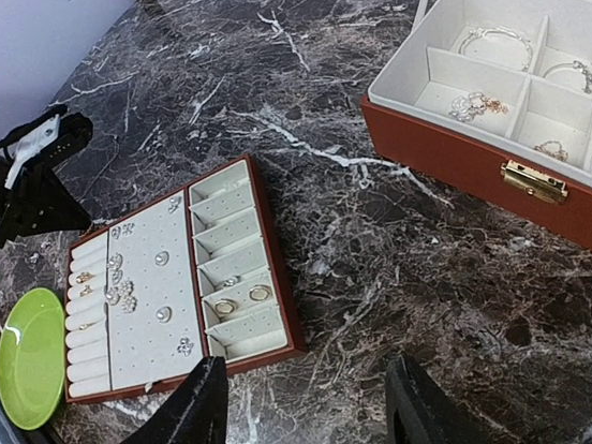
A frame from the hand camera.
- After exchanging the positions of the mixed jewelry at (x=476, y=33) and the gold clasp, would the camera see the gold clasp as the more distant of the two?
- Yes.
- Suppose the gold clasp were placed in the mixed jewelry's spot. Would it appear smaller in the camera image than it does now?
- Yes.
- Relative to the mixed jewelry, is steering to the right a move toward or away from it?
- Toward.
- Pulling the box at (x=180, y=283) to centre it in the picture: is the leading edge its right or left side?
- Right.
- If the image were rotated a full 360 degrees, which side would the mixed jewelry be on, right or left?
- Right.
